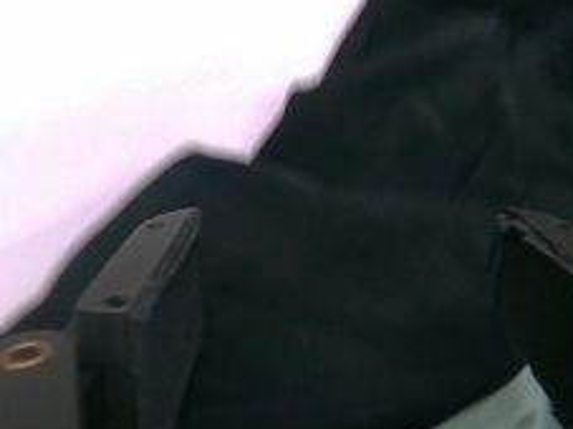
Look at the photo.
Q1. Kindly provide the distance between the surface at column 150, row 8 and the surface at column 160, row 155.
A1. Around 0.066 metres, point to point.

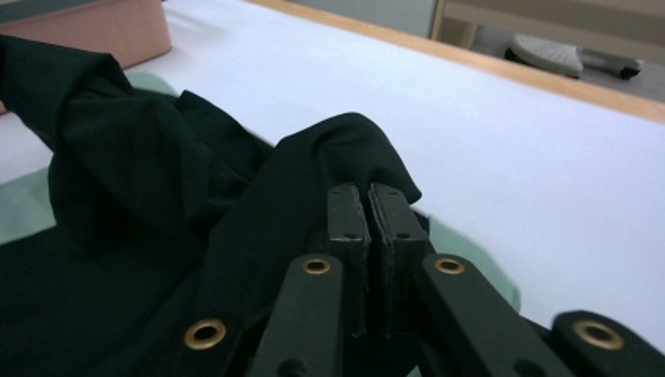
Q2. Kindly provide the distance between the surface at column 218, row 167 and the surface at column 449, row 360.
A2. Around 0.134 metres, point to point.

